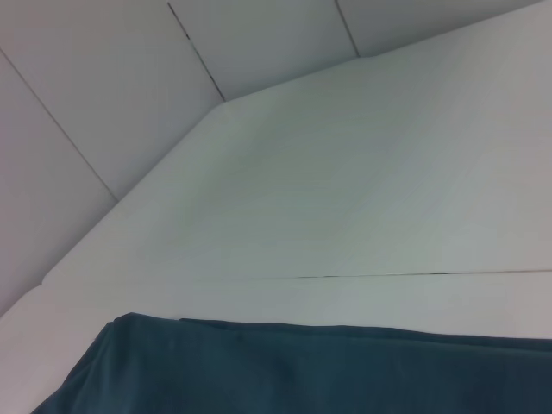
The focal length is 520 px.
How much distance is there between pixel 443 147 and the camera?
57.8 cm

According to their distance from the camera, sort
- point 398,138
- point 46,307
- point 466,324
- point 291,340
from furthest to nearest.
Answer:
point 46,307 → point 398,138 → point 291,340 → point 466,324

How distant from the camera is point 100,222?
96.3cm

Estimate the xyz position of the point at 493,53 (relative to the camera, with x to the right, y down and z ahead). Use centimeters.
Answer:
(28.6, -20.7, 70.8)

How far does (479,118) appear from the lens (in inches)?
23.21

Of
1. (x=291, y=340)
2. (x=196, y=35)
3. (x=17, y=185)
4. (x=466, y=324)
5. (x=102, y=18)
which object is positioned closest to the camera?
(x=466, y=324)

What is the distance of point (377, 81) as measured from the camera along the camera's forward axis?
2.756ft

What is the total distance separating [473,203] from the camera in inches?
18.69

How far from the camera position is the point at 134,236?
0.820 m

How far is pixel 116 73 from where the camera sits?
40.64 inches

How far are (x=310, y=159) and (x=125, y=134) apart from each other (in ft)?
1.569

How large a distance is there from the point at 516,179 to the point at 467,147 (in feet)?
0.307

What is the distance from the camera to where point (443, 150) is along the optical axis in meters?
0.571

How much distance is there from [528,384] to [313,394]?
146 mm

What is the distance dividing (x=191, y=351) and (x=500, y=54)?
1.777 ft

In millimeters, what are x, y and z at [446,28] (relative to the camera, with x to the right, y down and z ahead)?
(273, -296, 870)

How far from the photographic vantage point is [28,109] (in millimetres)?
897

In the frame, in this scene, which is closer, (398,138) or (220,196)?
(398,138)

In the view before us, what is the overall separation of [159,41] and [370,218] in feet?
2.510

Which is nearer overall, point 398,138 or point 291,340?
point 291,340

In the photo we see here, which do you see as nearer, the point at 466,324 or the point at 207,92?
the point at 466,324

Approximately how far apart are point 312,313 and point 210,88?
2.835 ft

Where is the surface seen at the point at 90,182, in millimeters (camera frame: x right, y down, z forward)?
(-354, -48, 981)
